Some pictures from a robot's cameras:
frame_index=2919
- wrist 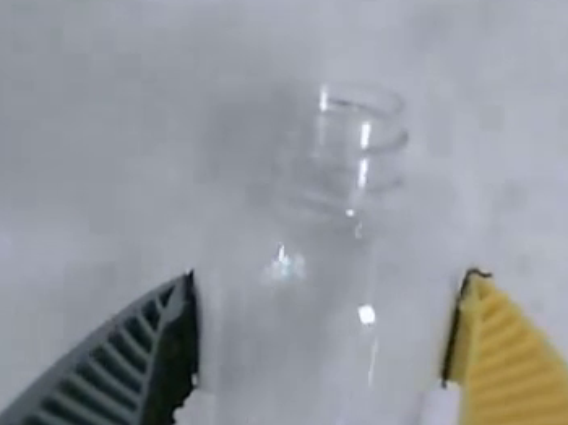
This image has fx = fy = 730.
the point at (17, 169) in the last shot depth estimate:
125 millimetres
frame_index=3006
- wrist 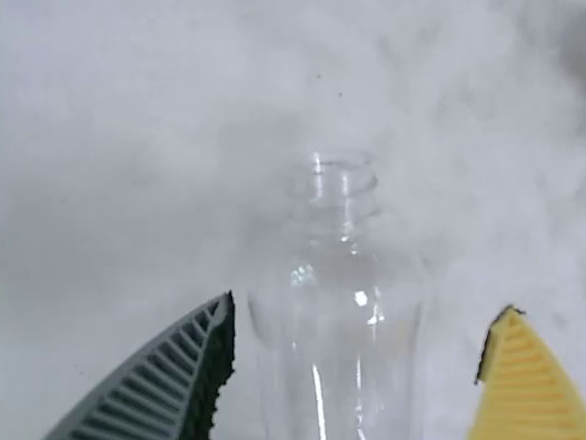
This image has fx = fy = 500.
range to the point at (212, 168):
127 millimetres
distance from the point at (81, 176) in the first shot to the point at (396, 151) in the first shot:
55 millimetres
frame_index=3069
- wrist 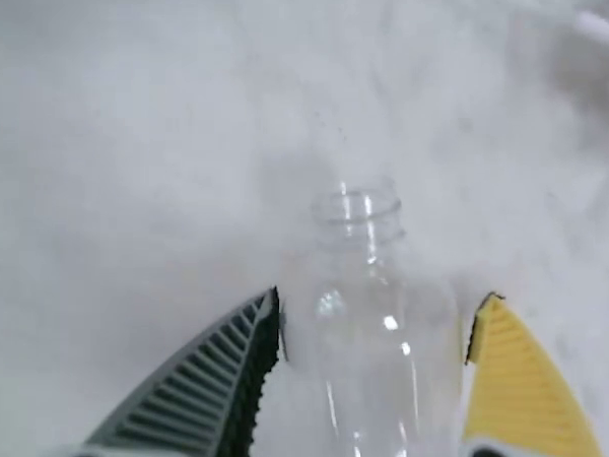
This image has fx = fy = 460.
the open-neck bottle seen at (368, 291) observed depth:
123 millimetres
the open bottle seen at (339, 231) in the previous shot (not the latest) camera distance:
136 millimetres
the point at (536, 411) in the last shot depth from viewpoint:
85 millimetres
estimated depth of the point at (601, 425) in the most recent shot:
134 millimetres
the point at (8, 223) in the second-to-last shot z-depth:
129 millimetres
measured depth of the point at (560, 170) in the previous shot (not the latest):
134 millimetres
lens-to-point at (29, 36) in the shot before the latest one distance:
114 millimetres
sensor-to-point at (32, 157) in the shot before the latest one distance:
123 millimetres
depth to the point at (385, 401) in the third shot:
130 millimetres
